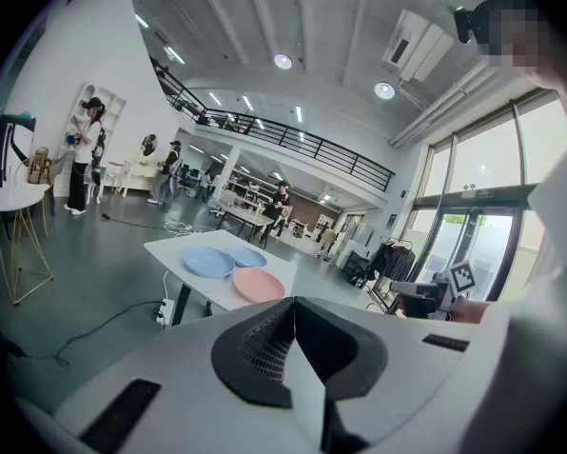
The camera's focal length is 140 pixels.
dist the plates located at [229, 268] to the point at [381, 106]?
A: 5.9 m
B: 12.1 m
-> A
Give the depth of the plates located at [229, 268] relative to the camera.
A: 0.3 m
B: 0.7 m
C: 0.2 m
D: 0.1 m
-> B
Tell me how far into the scene the point at [381, 106] sits, measured from the camera.
A: 3.3 m
B: 6.3 m
-> A
Is the point at [404, 208] further away from the camera than the point at [425, 225]?
A: Yes
B: No
-> A
